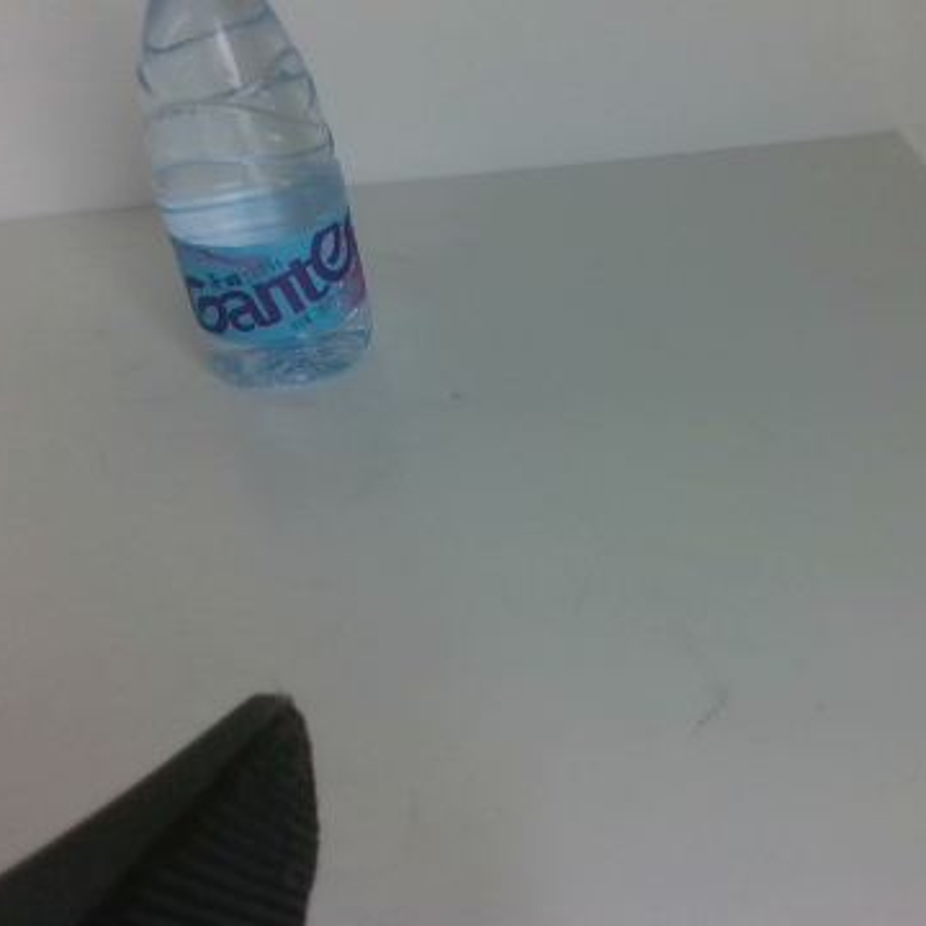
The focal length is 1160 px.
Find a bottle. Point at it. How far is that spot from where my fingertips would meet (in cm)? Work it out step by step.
Where the fingertips would meet: at (658, 782), depth ≈ 11.9 cm
Bottle: at (240, 150), depth ≈ 40.9 cm
Forward = object depth − fingertip depth = 40.9 − 11.9 = 29.0 cm
Right of the fingertips ≈ -12.9 cm
Down from the fingertips ≈ -14.4 cm
Total distance = √(forward² + right² + down²) = √(29.0² + (-12.9)² + (-14.4)²) = 34.9 cm
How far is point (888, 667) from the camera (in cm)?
31.6
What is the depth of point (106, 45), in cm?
57.8
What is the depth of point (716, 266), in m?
0.533
